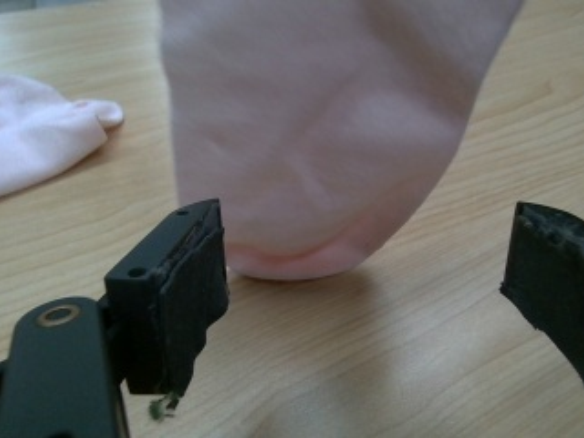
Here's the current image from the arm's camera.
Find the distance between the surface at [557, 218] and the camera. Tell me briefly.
I'd estimate 8.0 centimetres.
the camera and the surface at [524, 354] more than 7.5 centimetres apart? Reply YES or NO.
YES
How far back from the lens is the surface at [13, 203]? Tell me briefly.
The camera is 20.6 centimetres from the surface at [13, 203].
